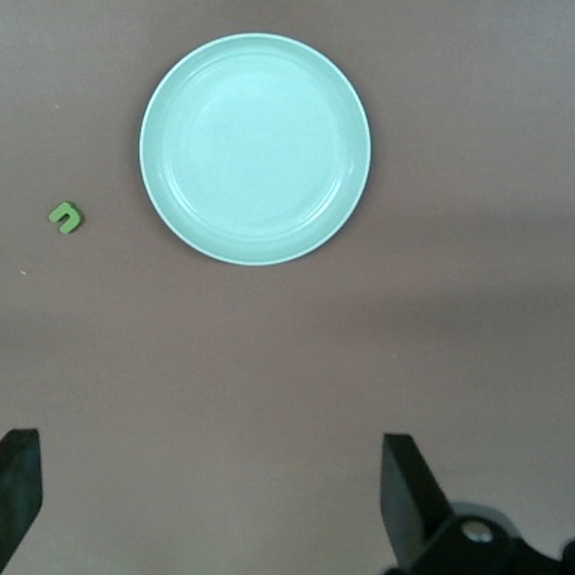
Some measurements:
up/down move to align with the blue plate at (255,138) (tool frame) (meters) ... 0.103 up
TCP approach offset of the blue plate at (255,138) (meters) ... 0.368
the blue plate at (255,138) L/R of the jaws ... right
